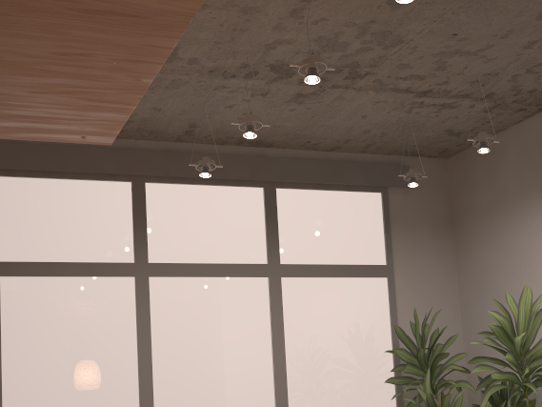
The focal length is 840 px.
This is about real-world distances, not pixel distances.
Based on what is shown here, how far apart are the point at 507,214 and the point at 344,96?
1715 millimetres

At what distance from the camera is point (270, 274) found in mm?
6293

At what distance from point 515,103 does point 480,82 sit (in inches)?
25.2

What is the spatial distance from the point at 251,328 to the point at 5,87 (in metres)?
3.51

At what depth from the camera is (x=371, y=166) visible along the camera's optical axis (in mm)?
6800

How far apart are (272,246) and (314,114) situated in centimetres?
108

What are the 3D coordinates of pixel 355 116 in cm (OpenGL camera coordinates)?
(59, 59, -596)

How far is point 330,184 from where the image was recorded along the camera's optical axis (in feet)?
21.9

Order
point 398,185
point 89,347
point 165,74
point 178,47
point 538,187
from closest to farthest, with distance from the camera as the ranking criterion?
1. point 178,47
2. point 165,74
3. point 89,347
4. point 538,187
5. point 398,185

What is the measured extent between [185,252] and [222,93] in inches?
51.0

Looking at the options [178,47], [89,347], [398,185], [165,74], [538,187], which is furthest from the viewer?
[398,185]

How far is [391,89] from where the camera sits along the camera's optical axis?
18.0ft

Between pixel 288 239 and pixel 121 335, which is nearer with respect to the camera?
pixel 121 335

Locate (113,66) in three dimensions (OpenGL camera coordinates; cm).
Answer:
(-53, 46, -288)

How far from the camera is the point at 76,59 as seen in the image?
111 inches

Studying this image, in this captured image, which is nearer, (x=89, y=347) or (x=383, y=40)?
(x=383, y=40)

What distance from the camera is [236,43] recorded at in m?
4.66

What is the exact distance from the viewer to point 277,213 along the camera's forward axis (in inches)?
254

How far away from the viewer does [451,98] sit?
18.8 ft

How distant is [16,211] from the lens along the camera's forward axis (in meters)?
5.72

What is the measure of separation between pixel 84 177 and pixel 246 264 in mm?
1329

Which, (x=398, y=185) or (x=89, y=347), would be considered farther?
(x=398, y=185)

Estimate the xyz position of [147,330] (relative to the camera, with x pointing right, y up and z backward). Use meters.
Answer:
(-0.87, -0.89, -5.85)
